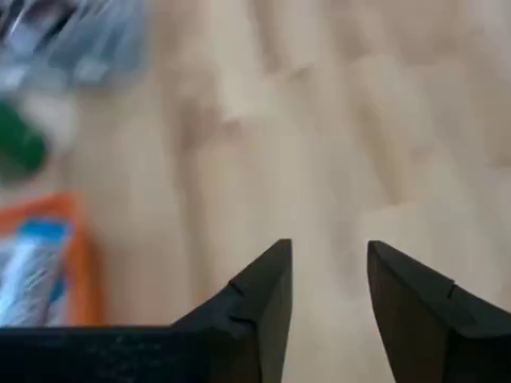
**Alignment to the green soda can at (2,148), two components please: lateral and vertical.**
22.3 centimeters to the left, then 0.3 centimeters up

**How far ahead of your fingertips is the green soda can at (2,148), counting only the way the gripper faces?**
14.3 centimeters

